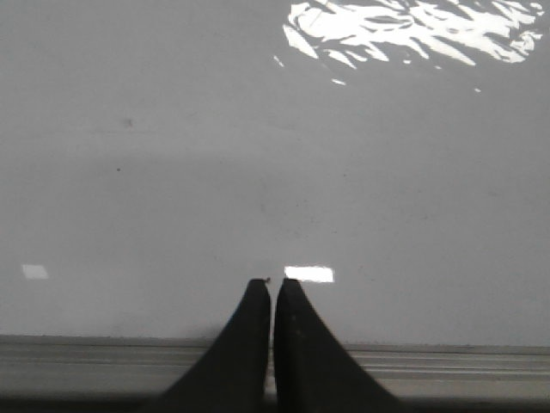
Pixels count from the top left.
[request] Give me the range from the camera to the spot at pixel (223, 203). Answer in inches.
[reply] approximately 6.7 in
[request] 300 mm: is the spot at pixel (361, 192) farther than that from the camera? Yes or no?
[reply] no
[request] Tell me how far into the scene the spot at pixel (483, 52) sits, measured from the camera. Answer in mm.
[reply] approximately 175 mm
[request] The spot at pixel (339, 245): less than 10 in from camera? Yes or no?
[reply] yes
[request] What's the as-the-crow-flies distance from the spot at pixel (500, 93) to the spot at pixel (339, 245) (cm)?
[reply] approximately 9.0 cm
